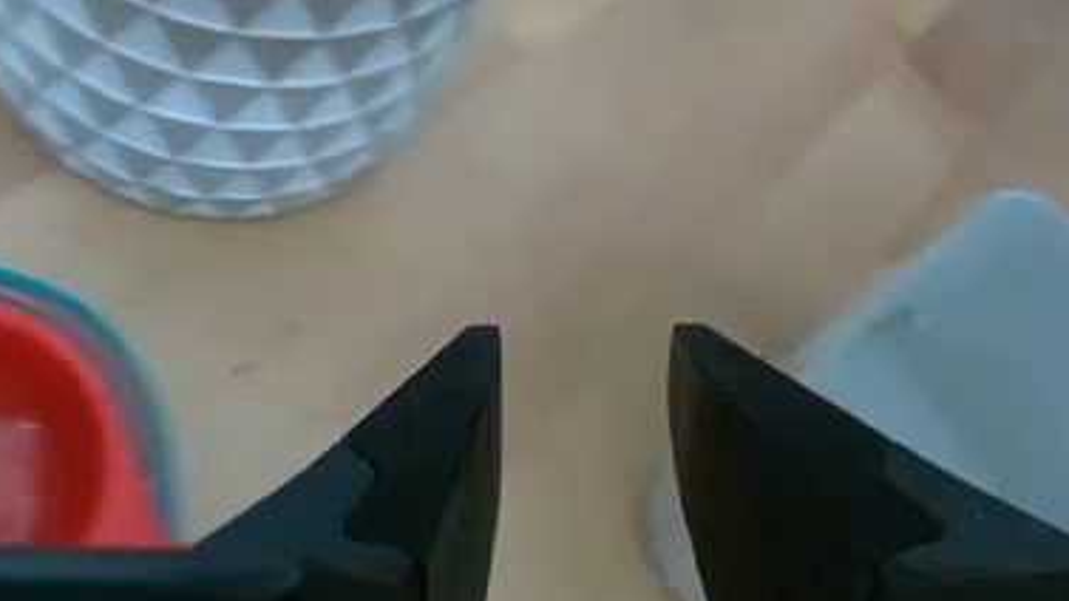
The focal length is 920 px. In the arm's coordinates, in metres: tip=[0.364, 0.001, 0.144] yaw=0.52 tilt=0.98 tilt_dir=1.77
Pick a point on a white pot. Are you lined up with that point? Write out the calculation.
White pot: pixel (225, 4)
Going straight down, the gripper lands at: (282, 572)
Offset right in the image ≈ -0.045 m
Offset up in the image ≈ 0.081 m
Image right, in the arm's axes = (cos(yaw), sin(yaw)) = (cos(0.52), sin(0.52)) = (0.868, 0.497)
Image up, in the arm's axes = (-sin(yaw), cos(yaw)) = (-0.497, 0.868)
Move = offset right × image right + offset up × image up = -0.045 × (0.868, 0.497) + 0.081 × (-0.497, 0.868) = (-0.079, 0.048) m
Goal = tip + move = (0.364, 0.001) + (-0.079, 0.048) = (0.285, 0.049) m
Distance to move = √((-0.079)² + 0.048²) = 0.092 m
Lined up (within 0.02 m)? 0.092 ≥ 0.02, so no
